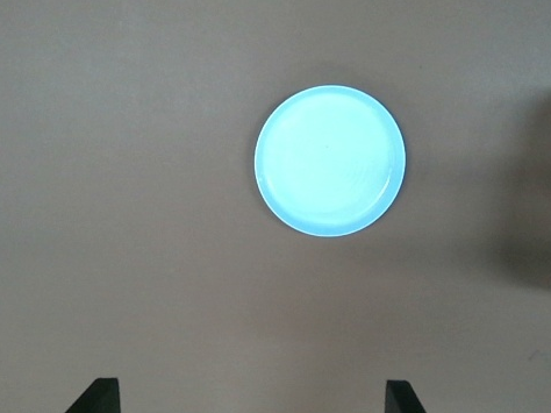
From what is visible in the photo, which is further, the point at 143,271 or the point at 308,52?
the point at 143,271

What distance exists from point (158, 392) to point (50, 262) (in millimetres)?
244

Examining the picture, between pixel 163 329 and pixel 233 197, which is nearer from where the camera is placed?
pixel 233 197

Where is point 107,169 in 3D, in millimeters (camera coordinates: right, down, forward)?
(-220, -48, 597)

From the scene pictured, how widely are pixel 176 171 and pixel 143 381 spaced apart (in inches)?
12.38

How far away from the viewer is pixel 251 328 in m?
0.624

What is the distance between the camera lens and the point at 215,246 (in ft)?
1.989

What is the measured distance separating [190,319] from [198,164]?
21.7 centimetres

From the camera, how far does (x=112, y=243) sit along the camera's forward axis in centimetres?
61.5

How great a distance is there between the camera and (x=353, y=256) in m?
0.597

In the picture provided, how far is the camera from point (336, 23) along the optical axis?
0.548 metres

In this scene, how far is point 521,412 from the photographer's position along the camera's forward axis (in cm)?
62.1

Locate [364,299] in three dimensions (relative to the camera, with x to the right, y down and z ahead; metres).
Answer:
(0.121, 0.127, 0.606)

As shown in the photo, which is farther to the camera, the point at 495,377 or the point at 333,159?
the point at 495,377

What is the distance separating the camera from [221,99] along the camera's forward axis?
0.573 meters

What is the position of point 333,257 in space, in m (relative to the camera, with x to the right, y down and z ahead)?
(0.077, 0.069, 0.599)

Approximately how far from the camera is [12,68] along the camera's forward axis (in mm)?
582

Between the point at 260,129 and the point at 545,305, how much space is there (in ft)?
1.464

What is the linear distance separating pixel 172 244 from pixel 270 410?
11.12 inches

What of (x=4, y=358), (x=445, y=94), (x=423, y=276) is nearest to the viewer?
(x=445, y=94)

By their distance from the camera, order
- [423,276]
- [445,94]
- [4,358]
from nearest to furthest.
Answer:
1. [445,94]
2. [423,276]
3. [4,358]

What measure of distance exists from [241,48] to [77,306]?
418 millimetres

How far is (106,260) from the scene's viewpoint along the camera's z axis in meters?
0.620
